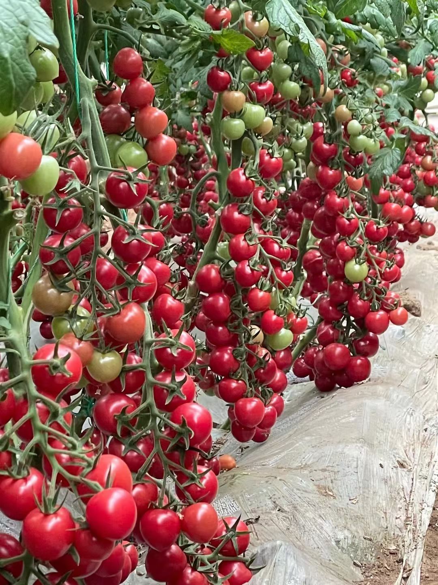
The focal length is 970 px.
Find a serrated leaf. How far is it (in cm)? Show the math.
Location: (383, 167)
Endpoints: (371, 191), (395, 148)
Size in pixels = √((395 - 371)² + (191 - 148)²) = 49 px
Actual size ≈ 5.9 cm
Distance = focal length · actual size / size in pixels = 970 · 5.9 / 49 = 116.8 cm
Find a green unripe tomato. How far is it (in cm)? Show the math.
Location: (73, 323)
Endpoints: (52, 329), (91, 319)
Size in pixels = √((91 - 52)² + (329 - 319)²) = 40 px
Actual size ≈ 2.5 cm
Distance = focal length · actual size / size in pixels = 970 · 2.5 / 40 = 60.6 cm
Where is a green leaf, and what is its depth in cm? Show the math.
Location: (304, 64)
Endpoints: (290, 46), (319, 86)
Size in pixels = √((319 - 290)² + (86 - 46)²) = 49 px
Actual size ≈ 4.7 cm
Distance = focal length · actual size / size in pixels = 970 · 4.7 / 49 = 93.0 cm
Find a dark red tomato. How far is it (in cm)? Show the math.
Location: (42, 417)
Endpoints: (13, 421), (70, 413)
Size in pixels = √((70 - 13)² + (421 - 413)²) = 58 px
Actual size ≈ 3.1 cm
Distance = focal length · actual size / size in pixels = 970 · 3.1 / 58 = 51.8 cm
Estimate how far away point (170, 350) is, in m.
0.593
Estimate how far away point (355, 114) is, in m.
1.070
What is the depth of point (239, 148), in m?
0.925
